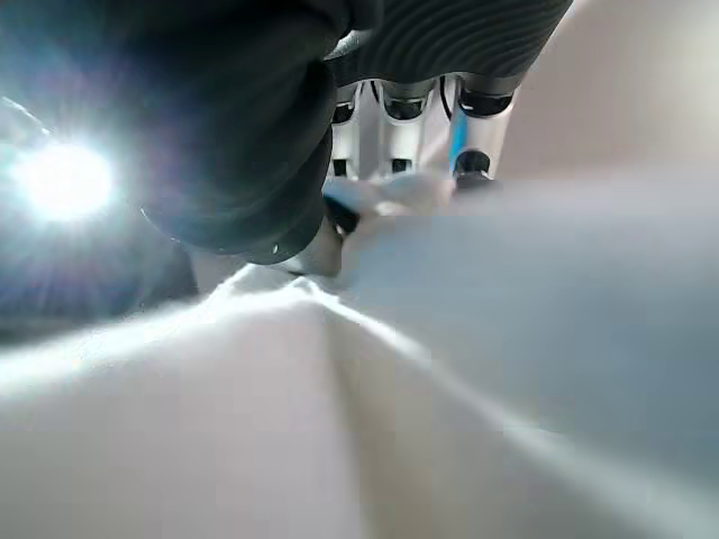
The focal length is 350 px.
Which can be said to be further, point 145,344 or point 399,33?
point 145,344

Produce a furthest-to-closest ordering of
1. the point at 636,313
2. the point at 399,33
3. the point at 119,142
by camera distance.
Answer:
1. the point at 636,313
2. the point at 399,33
3. the point at 119,142

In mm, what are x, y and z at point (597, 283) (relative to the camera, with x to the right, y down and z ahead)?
(82, 0, 117)

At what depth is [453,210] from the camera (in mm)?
134

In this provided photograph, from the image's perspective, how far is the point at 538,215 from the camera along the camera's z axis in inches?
5.19

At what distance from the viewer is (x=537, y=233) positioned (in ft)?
0.421

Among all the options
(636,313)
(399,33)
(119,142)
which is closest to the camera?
(119,142)

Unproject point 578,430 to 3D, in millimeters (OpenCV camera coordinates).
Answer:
(62, 39, 96)

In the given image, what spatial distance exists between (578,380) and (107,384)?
0.139 metres

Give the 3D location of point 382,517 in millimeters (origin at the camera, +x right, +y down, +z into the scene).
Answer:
(10, 62, 95)

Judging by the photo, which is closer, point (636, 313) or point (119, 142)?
point (119, 142)

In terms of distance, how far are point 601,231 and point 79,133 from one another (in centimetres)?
14.7

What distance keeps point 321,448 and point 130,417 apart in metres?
0.056

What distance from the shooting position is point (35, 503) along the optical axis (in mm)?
100

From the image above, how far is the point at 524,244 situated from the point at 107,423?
145 millimetres

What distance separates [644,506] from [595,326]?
0.048m

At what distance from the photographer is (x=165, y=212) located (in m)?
0.066

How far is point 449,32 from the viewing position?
0.258ft

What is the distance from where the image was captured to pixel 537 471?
0.092 m

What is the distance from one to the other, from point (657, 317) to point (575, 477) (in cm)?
5.7

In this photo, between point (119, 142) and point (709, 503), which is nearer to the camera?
point (119, 142)

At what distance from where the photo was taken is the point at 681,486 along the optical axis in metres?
0.087

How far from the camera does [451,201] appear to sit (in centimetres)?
13.5
